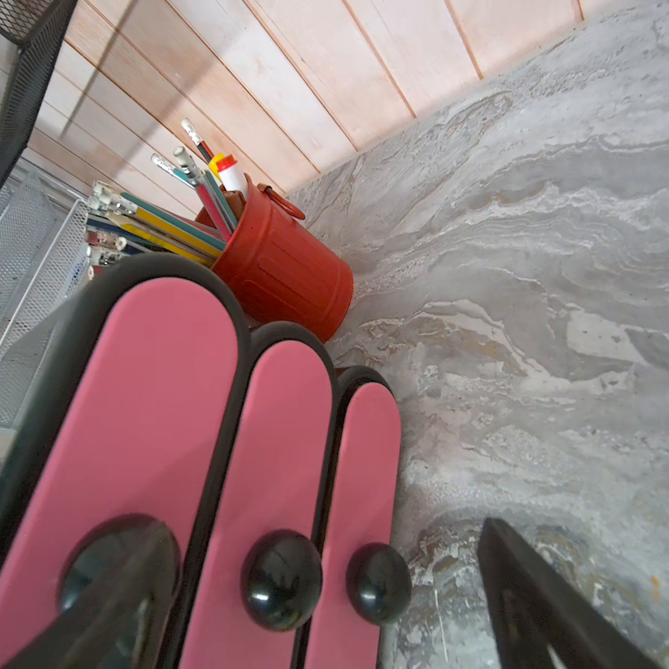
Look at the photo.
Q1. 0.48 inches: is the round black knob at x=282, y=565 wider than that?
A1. Yes.

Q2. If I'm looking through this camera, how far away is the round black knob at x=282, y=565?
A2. 12.7 centimetres.

